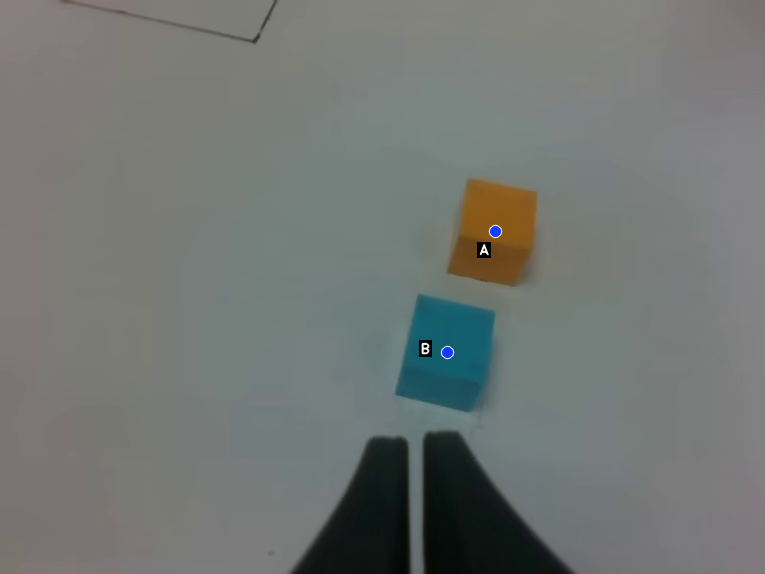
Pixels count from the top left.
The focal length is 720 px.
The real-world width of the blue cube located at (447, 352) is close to 41 mm.
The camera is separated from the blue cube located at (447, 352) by 347 mm.
